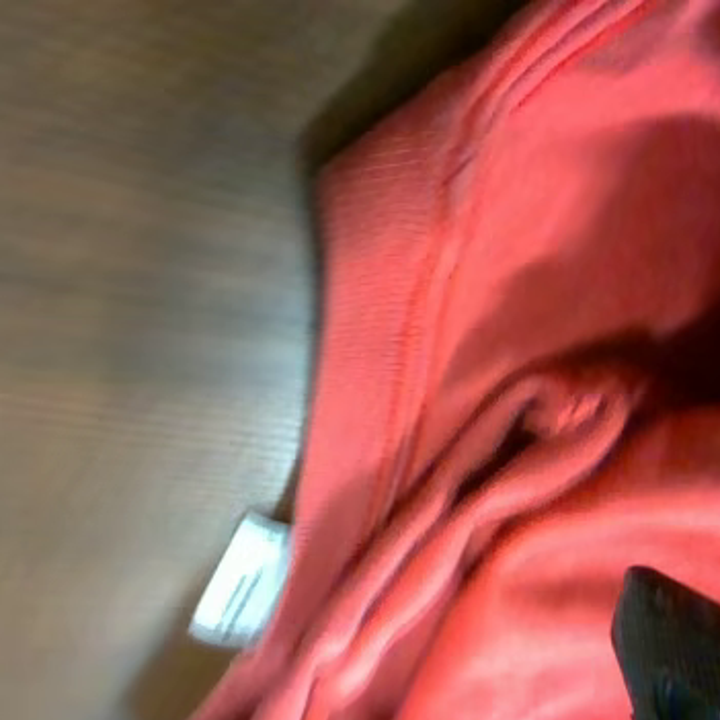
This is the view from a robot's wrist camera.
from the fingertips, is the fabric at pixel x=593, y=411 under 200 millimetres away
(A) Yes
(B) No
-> A
